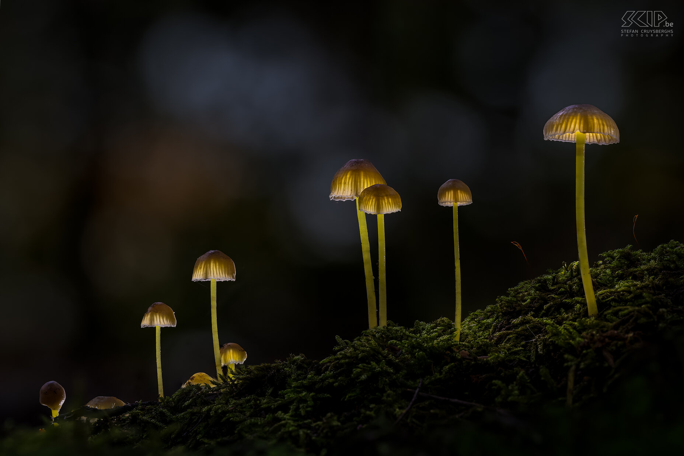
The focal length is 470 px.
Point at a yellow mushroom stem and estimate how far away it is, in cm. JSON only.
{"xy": [581, 225], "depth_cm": 9.8}
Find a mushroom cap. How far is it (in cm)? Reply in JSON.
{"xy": [582, 124], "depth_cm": 9.7}
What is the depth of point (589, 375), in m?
0.078
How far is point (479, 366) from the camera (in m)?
0.092
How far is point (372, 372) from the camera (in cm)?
9.0
